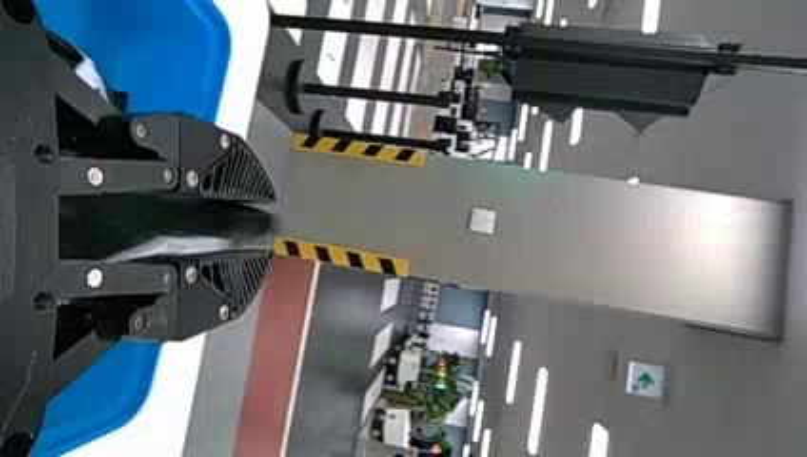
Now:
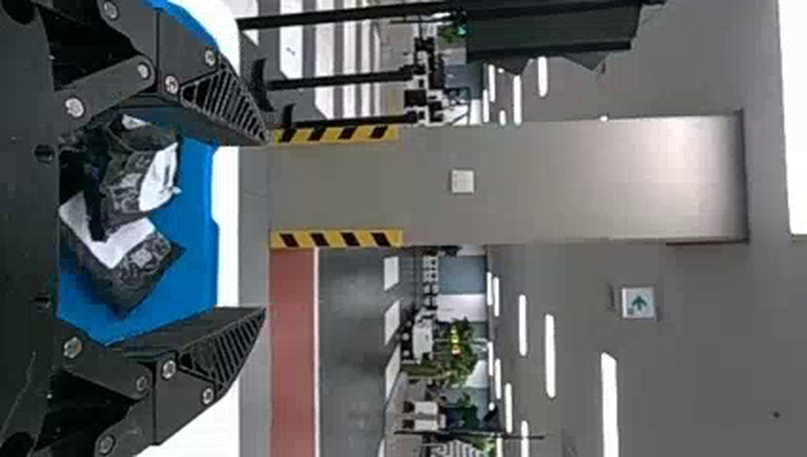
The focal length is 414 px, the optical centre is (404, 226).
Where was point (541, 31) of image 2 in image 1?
[600, 83]
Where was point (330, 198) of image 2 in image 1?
[342, 214]
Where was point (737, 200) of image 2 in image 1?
[773, 295]
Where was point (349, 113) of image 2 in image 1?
[377, 129]
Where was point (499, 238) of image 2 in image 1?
[509, 287]
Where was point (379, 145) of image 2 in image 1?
[403, 168]
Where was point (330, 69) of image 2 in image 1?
[367, 82]
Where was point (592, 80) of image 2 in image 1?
[629, 139]
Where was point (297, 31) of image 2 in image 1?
[341, 38]
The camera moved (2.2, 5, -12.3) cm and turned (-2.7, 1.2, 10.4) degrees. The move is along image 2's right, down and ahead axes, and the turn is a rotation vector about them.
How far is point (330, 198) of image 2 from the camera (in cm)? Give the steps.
Match in image 1: (342, 214)
Lens distortion: small
With the camera's turn undone = (342, 214) rotated by (2.7, -1.2, -10.4) degrees = (330, 207)
Disparity in y = 207 - 198 = 9 px, too small to triangulate
Estimated depth ≈ 243.2 cm
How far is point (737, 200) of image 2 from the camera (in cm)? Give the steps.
Match in image 1: (773, 295)
Lens distortion: small
With the camera's turn undone = (773, 295) rotated by (2.7, -1.2, -10.4) degrees = (761, 209)
Disparity in x = 761 - 737 = 24 px
Pixels from centre = 761 - 404 = 357 px
Depth = (focal length · move right - pixels from centre · move ahead) / disparity = (414 · 2.2 - 357 · (-12.3)) / 24 = (910.8 - (-4391.1)) / 24 = 5301.9 / 24 = 220.9 cm
